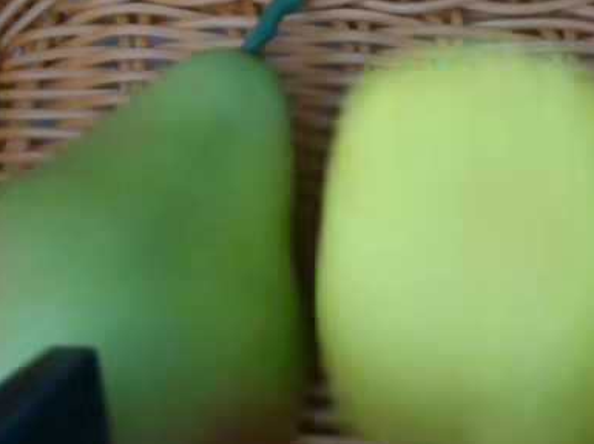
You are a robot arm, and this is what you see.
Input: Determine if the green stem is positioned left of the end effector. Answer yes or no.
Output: Yes
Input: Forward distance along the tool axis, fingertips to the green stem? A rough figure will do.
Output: About 13 cm, forward only.
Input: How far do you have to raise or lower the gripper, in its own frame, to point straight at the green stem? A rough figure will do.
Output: 1 cm up.
